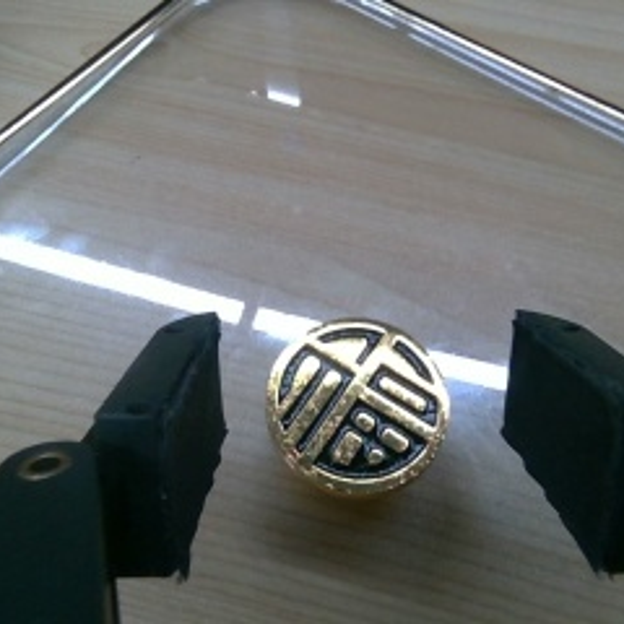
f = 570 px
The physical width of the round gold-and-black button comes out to 33 millimetres.
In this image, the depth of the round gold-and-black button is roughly 103 millimetres.
